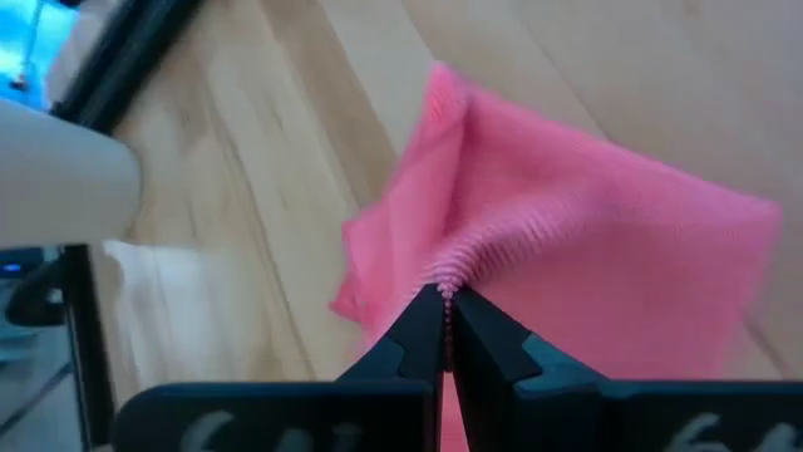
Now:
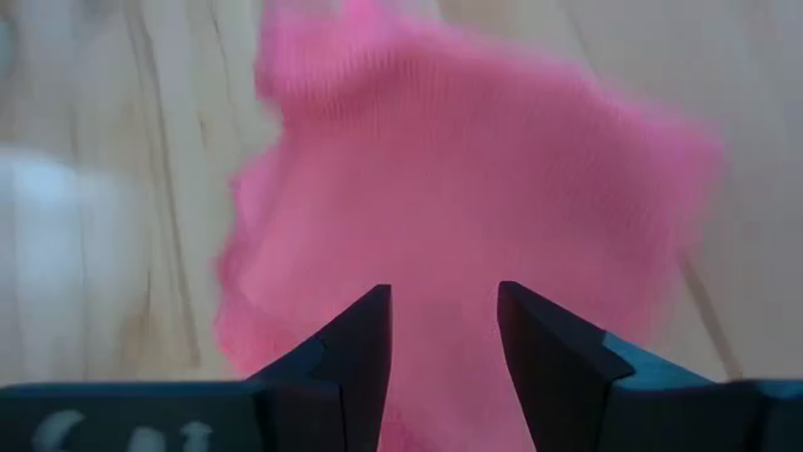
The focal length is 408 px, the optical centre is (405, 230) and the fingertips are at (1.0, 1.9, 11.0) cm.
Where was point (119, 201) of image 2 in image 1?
[234, 273]
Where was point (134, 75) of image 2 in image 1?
[228, 174]
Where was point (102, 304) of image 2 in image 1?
[237, 356]
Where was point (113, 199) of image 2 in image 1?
[229, 271]
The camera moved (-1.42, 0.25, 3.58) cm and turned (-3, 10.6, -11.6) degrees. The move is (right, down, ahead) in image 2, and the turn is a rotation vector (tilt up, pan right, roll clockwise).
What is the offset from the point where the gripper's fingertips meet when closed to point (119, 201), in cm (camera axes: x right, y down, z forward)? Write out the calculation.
Match in image 1: (234, 273)
Lens distortion: small, but there's too little parallax to triangulate reliably
Estimated depth ≈ 21.7 cm
Right of the camera ≈ -15.4 cm
Down from the camera ≈ -1.5 cm
Offset = (right, down, depth) - fingertips = (-15.4, -1.5, 21.7) - (1.0, 1.9, 11.0) = (-16.4, -3.4, 10.7) cm
Would the fingertips close on that exact spot? no
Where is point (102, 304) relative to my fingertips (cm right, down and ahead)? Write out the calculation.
Match in image 1: (237, 356)
Lens distortion: small, but there's too little parallax to triangulate reliably
Estimated depth ≈ 21.3 cm
Right of the camera ≈ -16.1 cm
Down from the camera ≈ 3.9 cm
Offset = (right, down, depth) - fingertips = (-16.1, 3.9, 21.3) - (1.0, 1.9, 11.0) = (-17.1, 2.0, 10.3) cm
Would the fingertips close on that exact spot? no
